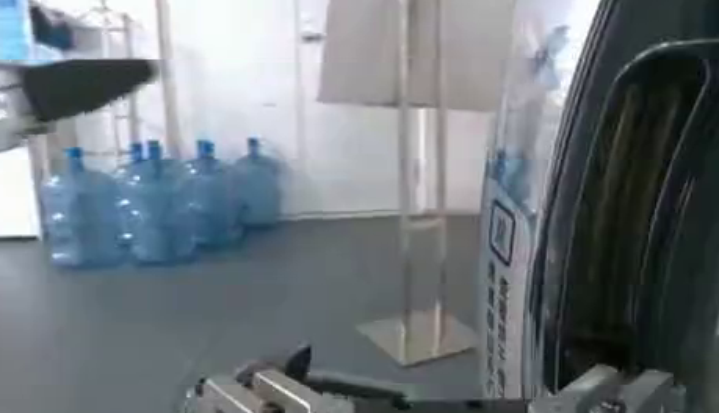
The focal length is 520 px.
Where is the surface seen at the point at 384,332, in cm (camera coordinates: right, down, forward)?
(8.1, 39.9, 162.5)

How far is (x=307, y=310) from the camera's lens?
183.2 centimetres

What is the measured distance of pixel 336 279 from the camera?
7.217 ft

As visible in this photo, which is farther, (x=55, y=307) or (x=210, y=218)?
(x=210, y=218)

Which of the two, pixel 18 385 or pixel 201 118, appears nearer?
pixel 18 385

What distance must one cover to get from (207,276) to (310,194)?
1.256m

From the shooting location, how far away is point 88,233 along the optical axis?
8.132 feet

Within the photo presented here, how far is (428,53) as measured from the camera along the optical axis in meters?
1.451

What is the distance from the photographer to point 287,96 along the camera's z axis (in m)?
3.290

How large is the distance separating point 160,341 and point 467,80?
1189 millimetres

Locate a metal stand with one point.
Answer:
[422,169]

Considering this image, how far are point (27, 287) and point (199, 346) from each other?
0.964m

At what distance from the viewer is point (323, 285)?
6.894 ft

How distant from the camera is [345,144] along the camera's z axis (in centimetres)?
333.8

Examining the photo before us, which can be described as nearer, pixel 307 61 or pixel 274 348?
pixel 274 348

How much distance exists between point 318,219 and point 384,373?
2113 millimetres

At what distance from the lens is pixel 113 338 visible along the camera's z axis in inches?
62.34

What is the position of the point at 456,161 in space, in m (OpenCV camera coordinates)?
(0.629, -0.284, 3.317)
